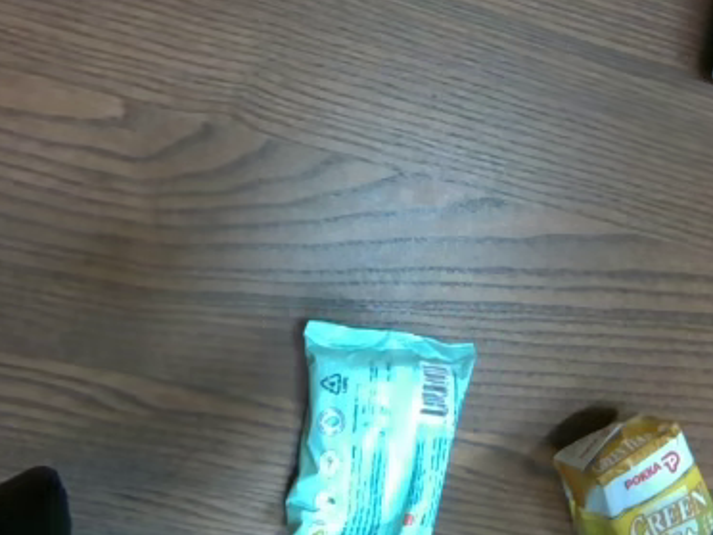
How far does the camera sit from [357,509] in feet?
0.93

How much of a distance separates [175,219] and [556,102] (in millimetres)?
199

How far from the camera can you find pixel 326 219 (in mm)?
303

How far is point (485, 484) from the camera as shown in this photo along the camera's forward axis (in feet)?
1.04

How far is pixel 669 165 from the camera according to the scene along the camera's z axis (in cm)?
32.9

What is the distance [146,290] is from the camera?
292mm

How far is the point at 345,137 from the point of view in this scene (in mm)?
304

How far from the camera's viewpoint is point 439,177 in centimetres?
31.1

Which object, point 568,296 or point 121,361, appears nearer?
point 121,361

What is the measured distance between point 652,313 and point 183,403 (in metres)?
0.25

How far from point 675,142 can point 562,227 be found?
3.17 inches

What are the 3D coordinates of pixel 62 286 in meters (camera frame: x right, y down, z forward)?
(-0.133, 0.009, 0.287)

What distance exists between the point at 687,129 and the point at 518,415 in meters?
0.18

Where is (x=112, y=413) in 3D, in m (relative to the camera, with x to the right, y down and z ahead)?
(-0.112, 0.067, 0.290)

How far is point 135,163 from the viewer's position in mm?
291

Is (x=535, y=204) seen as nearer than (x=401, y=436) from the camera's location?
No

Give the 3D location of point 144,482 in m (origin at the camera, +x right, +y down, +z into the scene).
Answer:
(-0.099, 0.100, 0.292)

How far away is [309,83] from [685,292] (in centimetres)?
22.8

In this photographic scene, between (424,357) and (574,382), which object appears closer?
(424,357)

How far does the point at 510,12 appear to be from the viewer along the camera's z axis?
0.32m

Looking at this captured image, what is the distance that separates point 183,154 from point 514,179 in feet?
0.53
